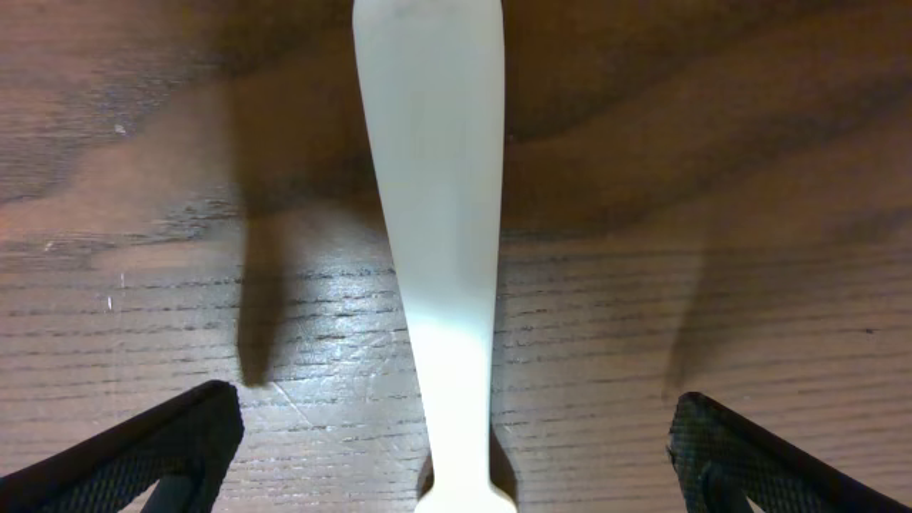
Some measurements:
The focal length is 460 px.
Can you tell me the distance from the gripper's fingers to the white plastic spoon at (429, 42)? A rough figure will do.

Roughly 7 cm.

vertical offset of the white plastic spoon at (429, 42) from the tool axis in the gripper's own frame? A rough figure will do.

Up 7 cm.

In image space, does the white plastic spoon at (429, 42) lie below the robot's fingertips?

No.

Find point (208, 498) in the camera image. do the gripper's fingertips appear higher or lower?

Higher.

